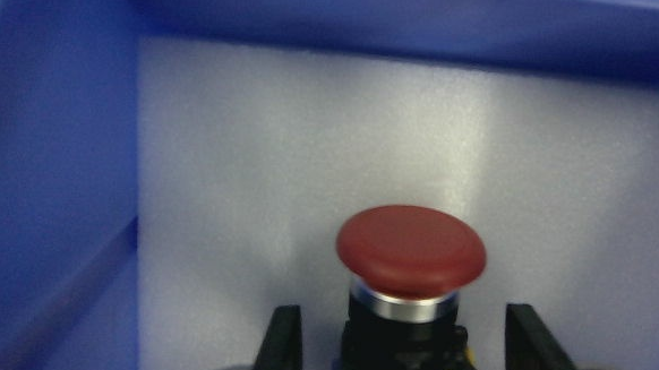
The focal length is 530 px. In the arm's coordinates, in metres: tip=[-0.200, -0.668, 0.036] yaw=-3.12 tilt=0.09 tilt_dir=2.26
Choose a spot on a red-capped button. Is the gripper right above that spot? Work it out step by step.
Red-capped button: at (412, 252)
Spot straight below the gripper: (402, 332)
Gap right in the image ≈ 0.001 m
Gap up in the image ≈ 0.035 m
Image right, in the arm's axes = (cos(yaw), sin(yaw)) = (cos(-3.12), sin(-3.12)) = (-1.000, -0.022)
Image up, in the arm's axes = (-sin(yaw), cos(yaw)) = (0.022, -1.000)
Move = gap right × image right + gap up × image up = 0.001 × (-1.000, -0.022) + 0.035 × (0.022, -1.000) = (0.000, -0.035) m
New position = tip + move = (-0.200, -0.668) + (0.000, -0.035) = (-0.200, -0.703) m
Length of the move = √(0.000² + (-0.035)²) = 0.035 m
Lined up (within 0.02 m)? 0.035 ≥ 0.02, so no
